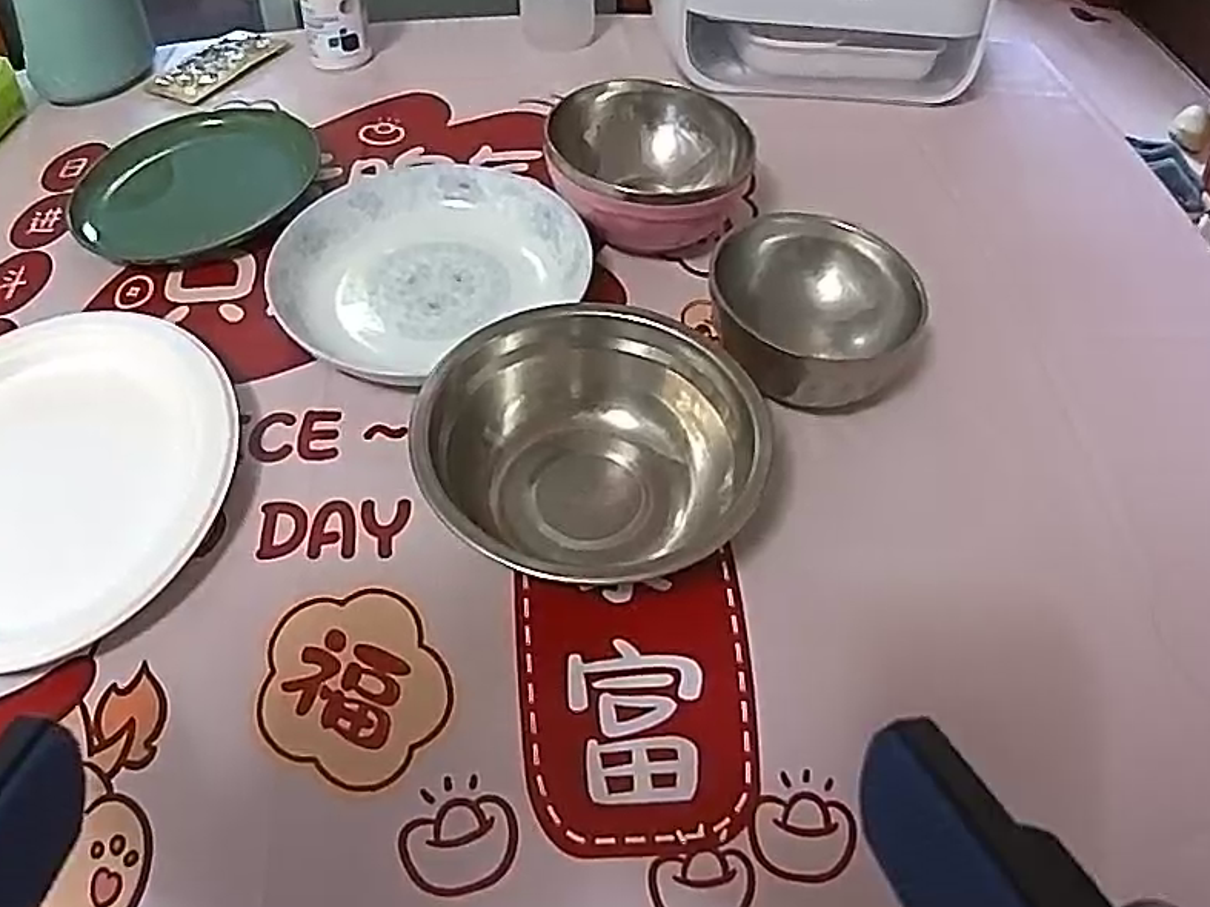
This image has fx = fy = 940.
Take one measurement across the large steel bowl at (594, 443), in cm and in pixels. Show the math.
Actual size ~ 15.3 cm
Edge pixels: (409, 428), (772, 462)
Apparent size = sqrt((772 - 409)**2 + (462 - 428)**2) = 365 px
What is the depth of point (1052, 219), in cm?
55.2
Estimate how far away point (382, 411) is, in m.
0.473
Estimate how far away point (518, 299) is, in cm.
50.7
